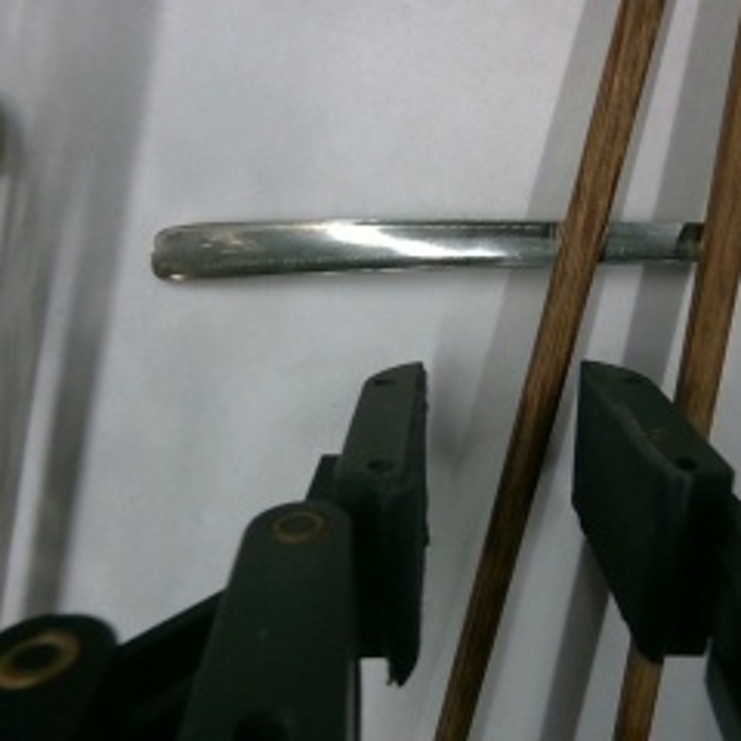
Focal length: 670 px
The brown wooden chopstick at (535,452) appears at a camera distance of 11 centimetres.
